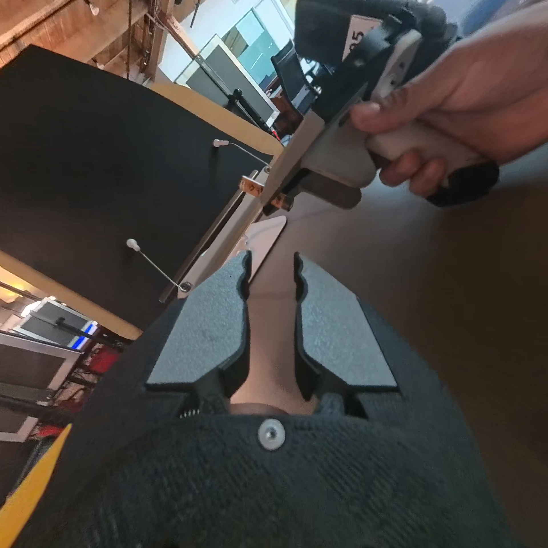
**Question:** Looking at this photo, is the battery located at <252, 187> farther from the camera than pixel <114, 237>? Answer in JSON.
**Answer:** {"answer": false}

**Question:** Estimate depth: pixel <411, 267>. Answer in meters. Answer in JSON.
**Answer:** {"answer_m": 0.184}

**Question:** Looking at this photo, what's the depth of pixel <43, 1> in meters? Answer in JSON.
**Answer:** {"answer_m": 2.739}

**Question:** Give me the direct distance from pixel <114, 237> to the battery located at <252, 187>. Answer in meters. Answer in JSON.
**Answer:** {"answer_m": 0.202}

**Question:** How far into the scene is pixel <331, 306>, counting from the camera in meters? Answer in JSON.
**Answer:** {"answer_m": 0.090}

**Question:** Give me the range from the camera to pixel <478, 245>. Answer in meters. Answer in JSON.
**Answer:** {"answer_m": 0.158}

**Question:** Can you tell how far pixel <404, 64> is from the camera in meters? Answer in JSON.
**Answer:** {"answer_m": 0.158}

